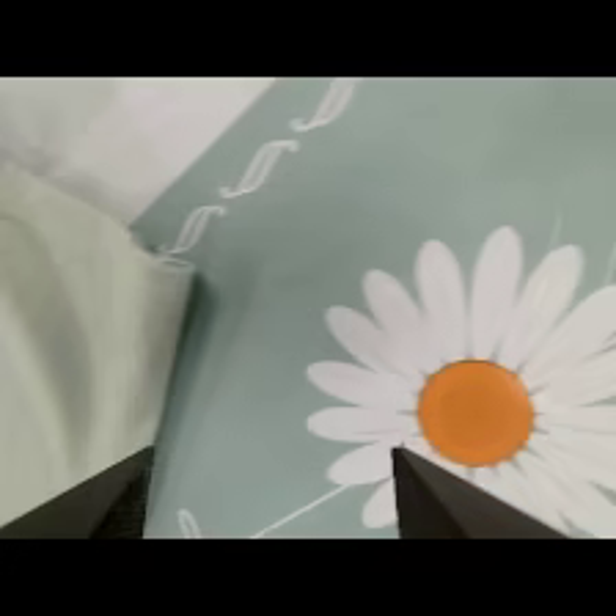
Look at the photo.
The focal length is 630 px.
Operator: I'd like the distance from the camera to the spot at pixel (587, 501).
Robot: The camera is 214 millimeters from the spot at pixel (587, 501).
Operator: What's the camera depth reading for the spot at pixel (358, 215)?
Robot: Maybe 228 millimeters.
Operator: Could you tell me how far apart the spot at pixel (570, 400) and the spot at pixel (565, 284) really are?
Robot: Approximately 39 millimeters.
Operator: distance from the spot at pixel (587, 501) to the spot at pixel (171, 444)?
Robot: Close to 166 millimeters.
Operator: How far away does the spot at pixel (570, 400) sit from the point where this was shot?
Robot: It's about 210 millimeters away.
